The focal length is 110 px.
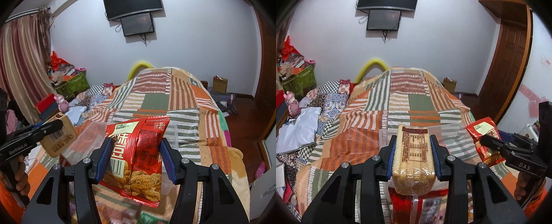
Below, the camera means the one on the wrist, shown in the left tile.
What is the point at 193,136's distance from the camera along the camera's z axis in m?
0.304

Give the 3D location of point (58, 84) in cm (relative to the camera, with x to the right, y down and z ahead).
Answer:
(-119.0, -46.3, 129.2)

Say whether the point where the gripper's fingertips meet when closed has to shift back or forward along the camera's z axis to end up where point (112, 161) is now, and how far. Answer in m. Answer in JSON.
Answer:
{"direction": "back", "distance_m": 0.033}

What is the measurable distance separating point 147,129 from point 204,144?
0.908 feet

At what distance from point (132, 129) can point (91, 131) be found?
0.867ft

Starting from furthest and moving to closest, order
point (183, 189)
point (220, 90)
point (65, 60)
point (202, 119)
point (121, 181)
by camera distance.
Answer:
point (65, 60)
point (220, 90)
point (202, 119)
point (121, 181)
point (183, 189)

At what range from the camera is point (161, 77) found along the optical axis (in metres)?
0.542

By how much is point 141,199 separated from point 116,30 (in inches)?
64.52

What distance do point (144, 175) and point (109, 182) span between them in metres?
0.038

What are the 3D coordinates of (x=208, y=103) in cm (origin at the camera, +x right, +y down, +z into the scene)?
(29.5, -4.1, 35.5)

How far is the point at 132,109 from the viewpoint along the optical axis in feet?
1.437

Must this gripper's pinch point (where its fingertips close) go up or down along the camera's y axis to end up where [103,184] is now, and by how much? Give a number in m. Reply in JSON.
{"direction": "down", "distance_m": 0.040}

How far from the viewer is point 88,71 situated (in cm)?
163.1

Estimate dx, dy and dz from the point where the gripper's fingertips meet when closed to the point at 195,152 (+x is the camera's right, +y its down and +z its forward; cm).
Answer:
(15.7, 6.5, 10.7)

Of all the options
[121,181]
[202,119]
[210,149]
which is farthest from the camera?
[202,119]

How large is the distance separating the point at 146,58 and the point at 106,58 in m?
0.601

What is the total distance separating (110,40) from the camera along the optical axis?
4.048 ft

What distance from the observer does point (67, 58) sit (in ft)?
4.912

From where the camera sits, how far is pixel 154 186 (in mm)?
80

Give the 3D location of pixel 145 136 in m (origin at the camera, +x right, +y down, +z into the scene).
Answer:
(0.010, 0.023, 0.105)

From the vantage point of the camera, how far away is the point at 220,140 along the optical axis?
27.5cm

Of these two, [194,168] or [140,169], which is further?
[140,169]

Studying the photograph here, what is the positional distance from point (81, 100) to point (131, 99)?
818mm

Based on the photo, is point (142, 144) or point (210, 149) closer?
point (142, 144)

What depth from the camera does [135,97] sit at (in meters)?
0.491

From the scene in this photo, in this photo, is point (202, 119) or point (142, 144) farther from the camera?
point (202, 119)

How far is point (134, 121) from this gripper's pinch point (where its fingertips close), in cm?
2.8
